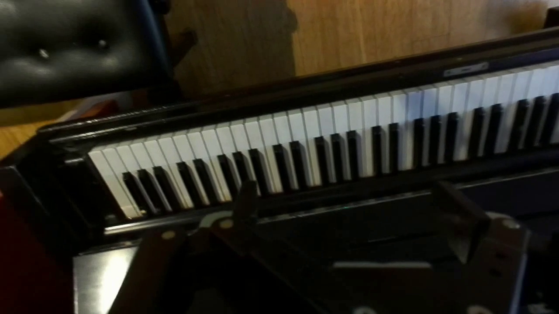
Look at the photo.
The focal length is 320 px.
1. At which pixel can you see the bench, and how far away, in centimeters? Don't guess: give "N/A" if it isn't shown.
(74, 47), 69.4 cm
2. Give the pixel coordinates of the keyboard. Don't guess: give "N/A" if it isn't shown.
(329, 131)
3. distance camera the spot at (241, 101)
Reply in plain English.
The distance from the camera to the spot at (241, 101) comes out to 52.8 cm.
